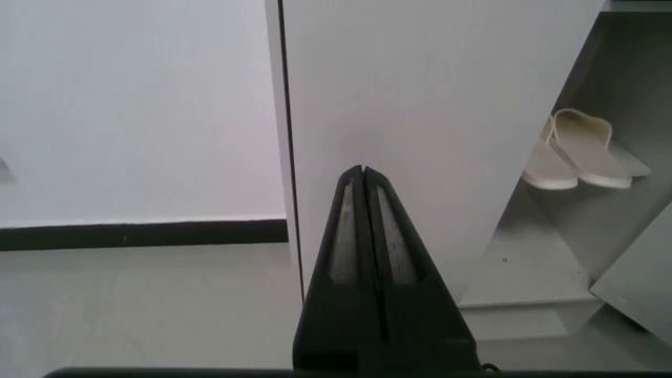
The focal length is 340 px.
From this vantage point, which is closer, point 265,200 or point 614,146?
point 614,146

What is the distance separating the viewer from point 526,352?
66.7 centimetres

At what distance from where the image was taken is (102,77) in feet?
1.84

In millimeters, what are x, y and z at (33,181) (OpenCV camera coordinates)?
(-607, -24, 689)

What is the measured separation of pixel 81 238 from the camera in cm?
78.5

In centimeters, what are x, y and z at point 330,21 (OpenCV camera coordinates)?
(-0.4, -12.7, 25.4)

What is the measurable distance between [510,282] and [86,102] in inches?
31.44

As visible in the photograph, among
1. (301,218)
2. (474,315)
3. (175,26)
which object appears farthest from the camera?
(474,315)

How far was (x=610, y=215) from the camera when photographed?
1.830 ft

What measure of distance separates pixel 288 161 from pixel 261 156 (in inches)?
14.64

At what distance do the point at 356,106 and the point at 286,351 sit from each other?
52.2 cm

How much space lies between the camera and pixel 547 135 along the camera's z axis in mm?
508

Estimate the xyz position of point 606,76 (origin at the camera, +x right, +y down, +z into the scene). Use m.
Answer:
(0.446, -0.193, 0.563)

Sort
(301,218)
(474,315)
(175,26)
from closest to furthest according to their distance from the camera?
(301,218)
(175,26)
(474,315)

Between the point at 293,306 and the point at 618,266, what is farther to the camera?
the point at 293,306

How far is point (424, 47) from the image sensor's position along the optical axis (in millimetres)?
274

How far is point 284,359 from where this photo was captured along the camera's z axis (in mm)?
638

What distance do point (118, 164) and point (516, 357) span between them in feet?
2.83

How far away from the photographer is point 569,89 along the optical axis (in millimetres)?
619

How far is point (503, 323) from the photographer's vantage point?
0.68 m

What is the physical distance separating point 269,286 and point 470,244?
458mm

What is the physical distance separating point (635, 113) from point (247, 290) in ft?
2.47

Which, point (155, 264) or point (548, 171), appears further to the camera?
point (155, 264)
